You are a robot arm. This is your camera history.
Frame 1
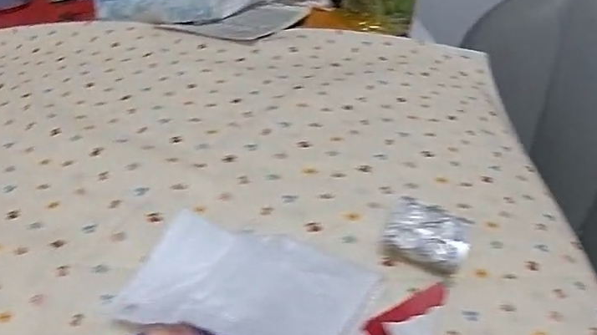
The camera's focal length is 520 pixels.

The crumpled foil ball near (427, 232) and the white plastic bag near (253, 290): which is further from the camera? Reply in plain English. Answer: Seen from the camera, of the crumpled foil ball near (427, 232) and the white plastic bag near (253, 290) the further one is the crumpled foil ball.
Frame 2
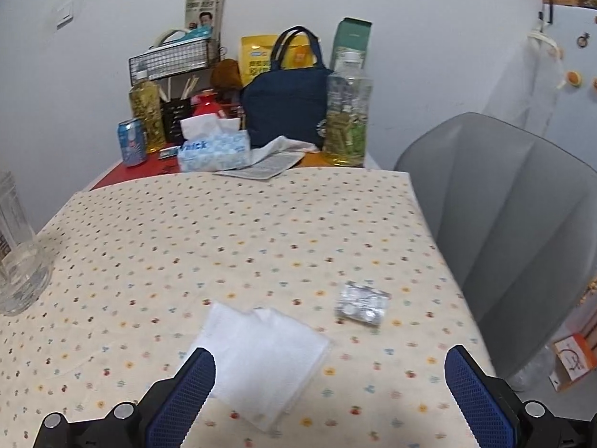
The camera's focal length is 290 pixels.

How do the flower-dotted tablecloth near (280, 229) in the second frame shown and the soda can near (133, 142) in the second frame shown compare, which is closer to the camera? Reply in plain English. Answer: In the depth comparison of the flower-dotted tablecloth near (280, 229) in the second frame shown and the soda can near (133, 142) in the second frame shown, the closer one is the flower-dotted tablecloth.
